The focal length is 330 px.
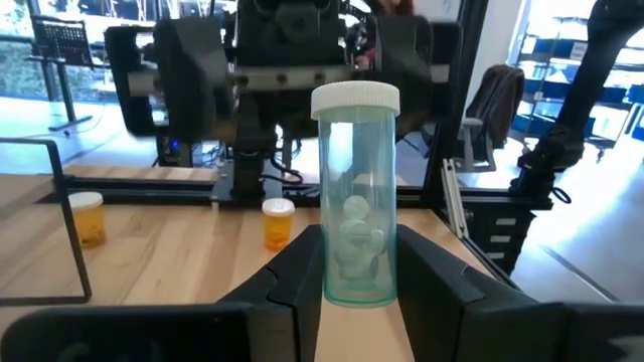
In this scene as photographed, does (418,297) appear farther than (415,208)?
No

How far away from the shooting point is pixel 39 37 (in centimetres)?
321.2

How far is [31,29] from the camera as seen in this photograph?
3.22 meters

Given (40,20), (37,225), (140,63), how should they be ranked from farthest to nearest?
(40,20), (37,225), (140,63)

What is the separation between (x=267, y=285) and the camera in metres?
0.07

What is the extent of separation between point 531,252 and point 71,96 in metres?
4.61

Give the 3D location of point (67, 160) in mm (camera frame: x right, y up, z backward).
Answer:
(-2197, 203, -2751)

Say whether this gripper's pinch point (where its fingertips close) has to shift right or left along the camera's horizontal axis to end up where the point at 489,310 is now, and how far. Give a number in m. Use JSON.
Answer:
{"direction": "right", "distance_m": 0.018}

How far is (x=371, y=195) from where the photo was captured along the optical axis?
0.10 meters

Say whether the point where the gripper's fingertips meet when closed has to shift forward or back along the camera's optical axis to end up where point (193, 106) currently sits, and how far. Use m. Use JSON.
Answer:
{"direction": "forward", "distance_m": 0.040}

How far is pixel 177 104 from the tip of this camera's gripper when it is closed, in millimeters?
105

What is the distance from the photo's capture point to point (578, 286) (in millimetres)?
1859

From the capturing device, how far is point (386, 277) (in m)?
0.10

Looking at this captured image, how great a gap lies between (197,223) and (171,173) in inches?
9.73

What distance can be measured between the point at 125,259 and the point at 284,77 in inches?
14.90

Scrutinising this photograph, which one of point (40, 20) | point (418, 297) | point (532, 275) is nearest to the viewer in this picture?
point (418, 297)

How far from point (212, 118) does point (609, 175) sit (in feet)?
16.64

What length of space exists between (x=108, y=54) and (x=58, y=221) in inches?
18.53

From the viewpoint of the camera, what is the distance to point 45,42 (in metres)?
3.23

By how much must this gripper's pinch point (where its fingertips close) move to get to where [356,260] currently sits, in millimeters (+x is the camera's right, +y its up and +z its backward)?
(-1, -3, 14)

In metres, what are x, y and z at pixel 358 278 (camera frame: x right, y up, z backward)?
(0.010, -0.028, -0.095)

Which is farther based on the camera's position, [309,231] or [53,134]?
[53,134]

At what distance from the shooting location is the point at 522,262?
202.9cm

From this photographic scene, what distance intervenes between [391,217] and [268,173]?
1.868 ft

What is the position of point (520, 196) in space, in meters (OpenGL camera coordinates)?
(0.423, -0.027, -0.701)

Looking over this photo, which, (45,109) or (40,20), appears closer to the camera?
(40,20)

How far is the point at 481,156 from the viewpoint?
2.27 m
